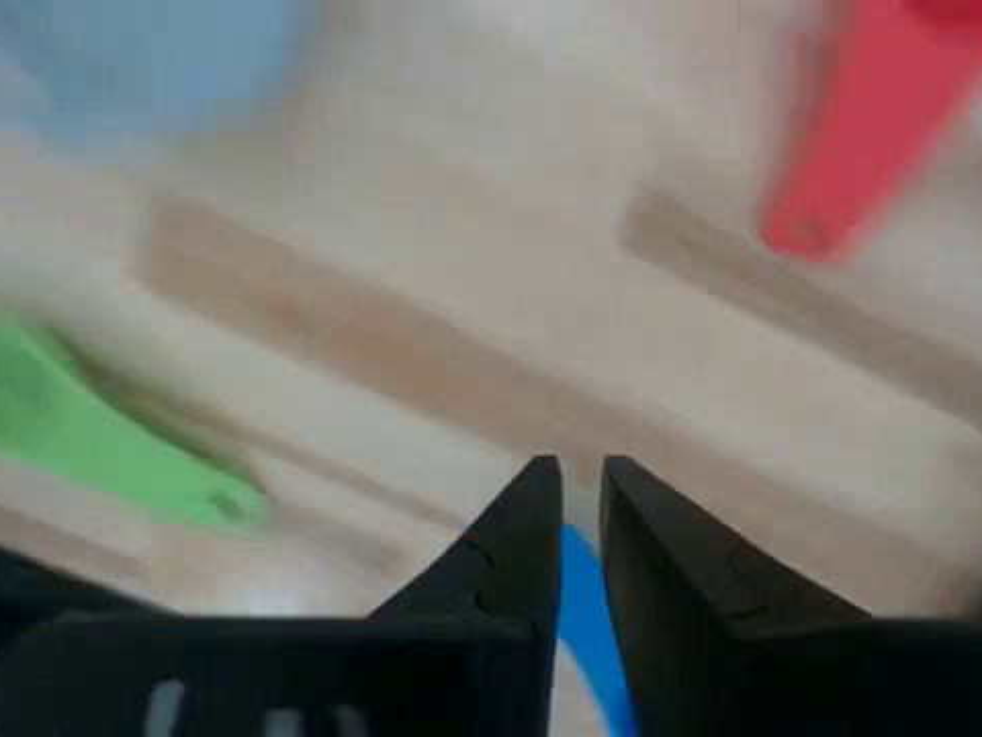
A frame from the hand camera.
Along the approach vector, what's the offset from the TCP to the pink cup at 890,103?
Answer: about 0.116 m
In the image seen by the wrist camera, must the arm shift upward or downward to aim at the pink cup at 890,103?
Answer: up
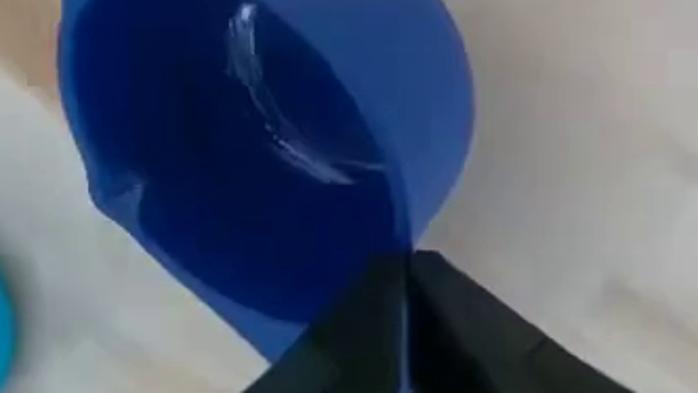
Along the approach vector, what's the offset from the TCP to the purple cup at 257,118?
Answer: about 0.057 m
In the image seen by the wrist camera, must the arm shift upward or downward to aim at the purple cup at 257,118?
Answer: up
